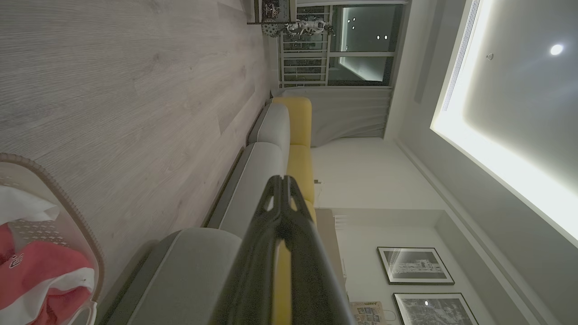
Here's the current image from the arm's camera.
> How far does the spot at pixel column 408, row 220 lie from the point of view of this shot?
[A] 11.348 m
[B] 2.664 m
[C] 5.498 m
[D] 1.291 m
[B]
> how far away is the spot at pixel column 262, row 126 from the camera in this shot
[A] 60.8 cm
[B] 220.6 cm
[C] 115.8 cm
[B]
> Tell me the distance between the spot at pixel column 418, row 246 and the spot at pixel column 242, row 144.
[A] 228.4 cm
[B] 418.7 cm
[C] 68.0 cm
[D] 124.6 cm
[A]
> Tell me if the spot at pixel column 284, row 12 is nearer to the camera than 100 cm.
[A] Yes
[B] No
[B]
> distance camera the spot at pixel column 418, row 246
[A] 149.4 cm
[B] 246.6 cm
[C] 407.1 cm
[B]
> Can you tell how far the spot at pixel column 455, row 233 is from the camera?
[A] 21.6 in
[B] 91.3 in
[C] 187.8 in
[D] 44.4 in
[B]
